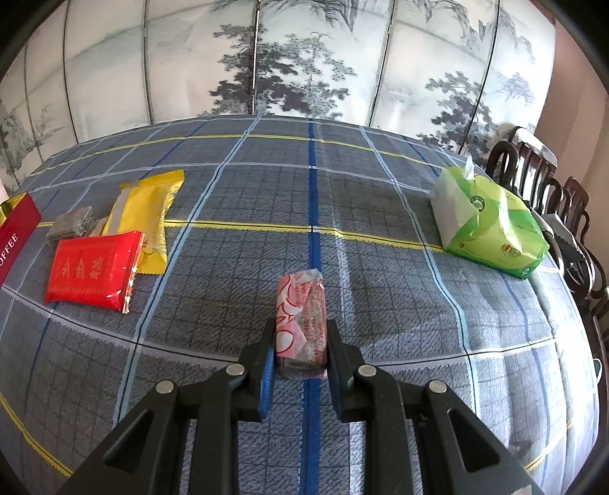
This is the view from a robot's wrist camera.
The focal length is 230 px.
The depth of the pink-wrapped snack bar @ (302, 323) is 10.1 centimeters.
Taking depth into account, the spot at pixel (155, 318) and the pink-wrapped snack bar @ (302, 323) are 9.4 centimeters apart.
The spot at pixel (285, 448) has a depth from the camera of 8.5 centimeters.
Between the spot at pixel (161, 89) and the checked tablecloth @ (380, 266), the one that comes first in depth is the checked tablecloth @ (380, 266).
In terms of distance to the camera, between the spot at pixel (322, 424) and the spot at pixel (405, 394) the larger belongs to the spot at pixel (322, 424).
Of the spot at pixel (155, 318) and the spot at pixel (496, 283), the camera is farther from the spot at pixel (496, 283).
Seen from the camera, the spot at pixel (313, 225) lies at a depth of 18.9 centimeters.
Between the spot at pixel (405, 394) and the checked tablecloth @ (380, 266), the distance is 11.2 centimeters.
